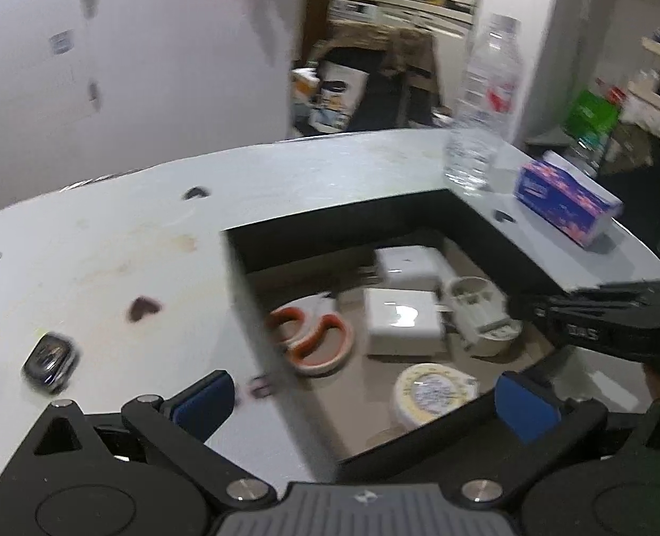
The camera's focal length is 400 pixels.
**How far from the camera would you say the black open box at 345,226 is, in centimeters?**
30.0 cm

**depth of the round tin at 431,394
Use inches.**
8.9 in

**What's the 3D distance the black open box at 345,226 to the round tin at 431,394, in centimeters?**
14.0 cm

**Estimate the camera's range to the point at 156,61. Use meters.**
0.871 m

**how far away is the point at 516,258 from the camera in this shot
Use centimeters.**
27.0 cm

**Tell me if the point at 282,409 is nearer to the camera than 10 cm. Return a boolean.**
false

